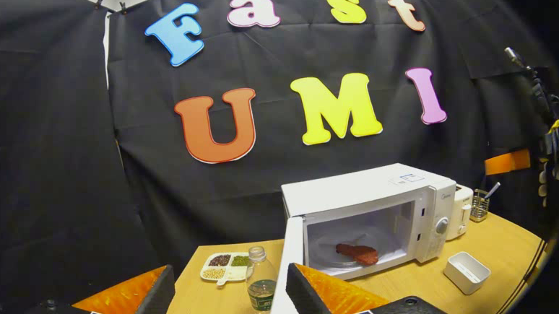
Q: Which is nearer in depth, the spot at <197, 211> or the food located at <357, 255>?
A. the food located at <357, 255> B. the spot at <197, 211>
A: A. the food located at <357, 255>
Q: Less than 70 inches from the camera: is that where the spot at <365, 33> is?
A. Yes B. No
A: A. Yes
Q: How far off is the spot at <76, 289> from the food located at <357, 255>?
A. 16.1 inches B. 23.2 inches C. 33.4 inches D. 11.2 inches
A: C. 33.4 inches
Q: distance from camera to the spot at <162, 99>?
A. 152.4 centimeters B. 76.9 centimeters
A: B. 76.9 centimeters
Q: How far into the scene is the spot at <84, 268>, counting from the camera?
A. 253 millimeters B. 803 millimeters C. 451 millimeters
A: C. 451 millimeters
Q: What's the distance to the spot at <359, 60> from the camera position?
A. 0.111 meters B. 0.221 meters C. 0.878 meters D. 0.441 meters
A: C. 0.878 meters
